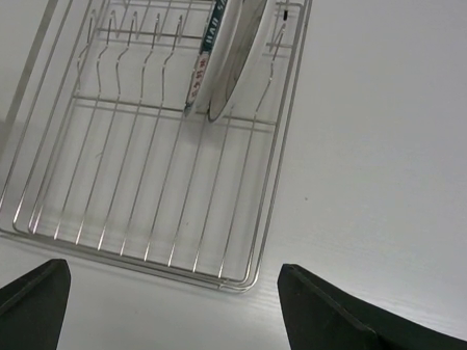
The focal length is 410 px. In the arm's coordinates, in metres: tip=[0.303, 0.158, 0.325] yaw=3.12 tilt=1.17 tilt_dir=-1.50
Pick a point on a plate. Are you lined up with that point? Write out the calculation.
Plate: pixel (259, 4)
Where the gripper would land, going straight down: (237, 318)
Error right in the image ≈ 0.048 m
Error up in the image ≈ 0.272 m
Image right, in the arm's axes = (cos(yaw), sin(yaw)) = (cos(3.12), sin(3.12)) = (-1.000, 0.022)
Image up, in the arm's axes = (-sin(yaw), cos(yaw)) = (-0.022, -1.000)
Move = error right × image right + error up × image up = 0.048 × (-1.000, 0.022) + 0.272 × (-0.022, -1.000) = (-0.054, -0.271) m
Goal = tip + move = (0.303, 0.158) + (-0.054, -0.271) = (0.249, -0.113) m
Length of the move = √((-0.054)² + (-0.271)²) = 0.276 m
Lined up (within 0.02 m)? 0.276 ≥ 0.02, so no
